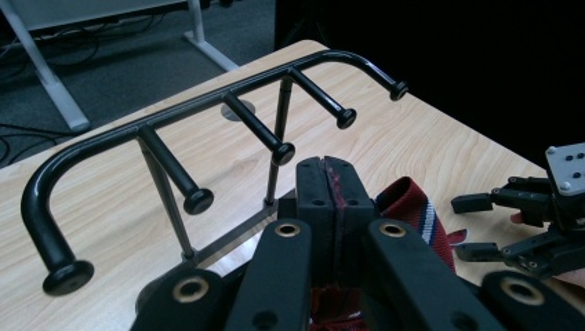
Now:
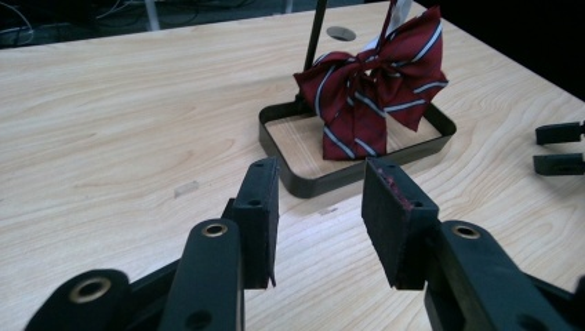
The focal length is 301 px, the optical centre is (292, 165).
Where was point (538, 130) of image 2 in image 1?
[453, 202]
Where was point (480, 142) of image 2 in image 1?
hidden
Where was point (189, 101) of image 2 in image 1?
hidden
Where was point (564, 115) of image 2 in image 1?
[475, 161]
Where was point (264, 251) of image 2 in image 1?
on the gripper
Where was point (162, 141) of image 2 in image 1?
out of view
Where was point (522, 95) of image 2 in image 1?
[434, 147]
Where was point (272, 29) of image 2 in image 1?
hidden
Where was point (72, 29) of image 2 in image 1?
out of view
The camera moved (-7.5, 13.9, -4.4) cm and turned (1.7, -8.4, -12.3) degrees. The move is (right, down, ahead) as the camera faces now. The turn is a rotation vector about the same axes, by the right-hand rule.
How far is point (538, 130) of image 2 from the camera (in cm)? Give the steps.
Same point in image 1: (453, 202)
Lens distortion: small
With the camera's turn undone = (453, 202) rotated by (-1.7, 8.4, 12.3) degrees = (502, 257)
Parallax in y = 257 - 130 = 127 px
Pixels from centre = 257 - 165 = 92 px
Depth = (focal length × move down - pixels from centre × move ahead) / parallax = (301 × 13.9 - 92 × (-4.4)) / 127 = (4183.9 - (-404.8)) / 127 = 4588.7 / 127 = 36.1 cm
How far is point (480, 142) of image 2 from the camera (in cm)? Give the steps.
Same point in image 1: hidden, so can't triangulate
Depth by eye ≈ 35.5 cm
